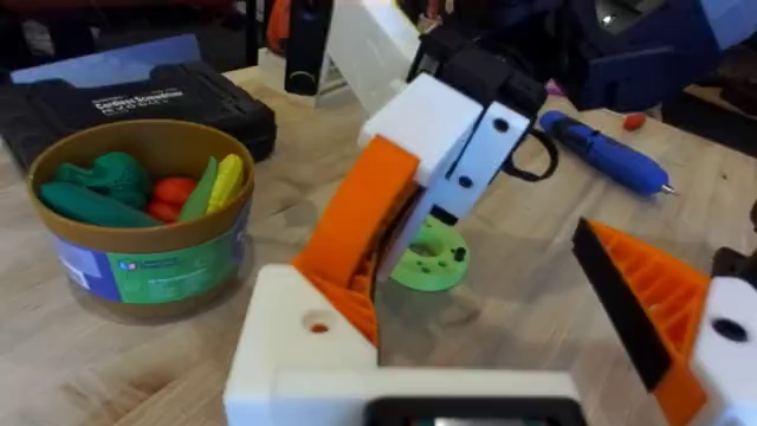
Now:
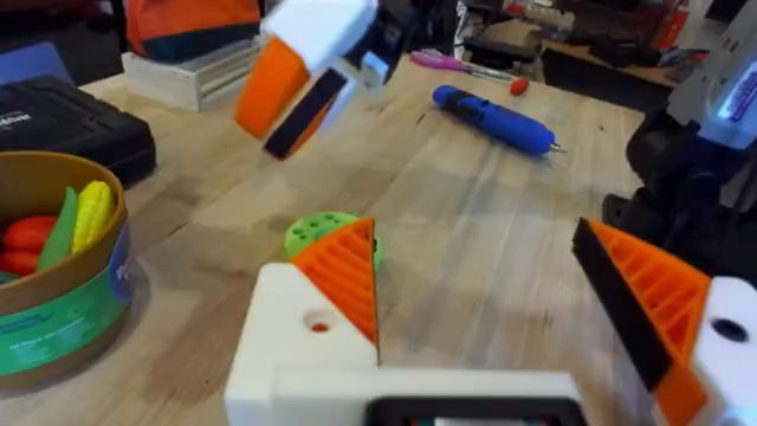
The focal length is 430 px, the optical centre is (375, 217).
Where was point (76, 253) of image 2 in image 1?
[210, 212]
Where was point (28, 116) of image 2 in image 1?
[182, 93]
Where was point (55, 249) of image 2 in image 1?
[193, 206]
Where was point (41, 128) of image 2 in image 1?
[190, 104]
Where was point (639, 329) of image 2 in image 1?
on the gripper
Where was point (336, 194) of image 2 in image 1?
hidden
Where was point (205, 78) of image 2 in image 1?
[325, 77]
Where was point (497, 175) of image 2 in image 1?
[597, 208]
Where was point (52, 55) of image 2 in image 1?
[194, 44]
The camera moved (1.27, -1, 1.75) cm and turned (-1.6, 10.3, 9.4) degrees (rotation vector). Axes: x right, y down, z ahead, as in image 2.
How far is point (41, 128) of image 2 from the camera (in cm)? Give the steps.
Same point in image 1: (190, 104)
Lens distortion: small
Corrected for the turn = (190, 104) rotated by (1.6, -10.3, -9.4) degrees = (68, 121)
Disparity in x = 68 - 41 = 27 px
Pixels from centre = 68 - 375 = -307 px
Depth = (focal length * move right - pixels from centre * move ahead) / disparity = (430 * 1.27 - (-307) * 1.75) / 27 = (546.1 - (-537.25)) / 27 = 1083.35 / 27 = 40.1 cm
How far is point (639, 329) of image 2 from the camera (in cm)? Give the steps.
Same point in image 1: it moves with the camera, so can't triangulate
Depth by eye ≈ 12.3 cm
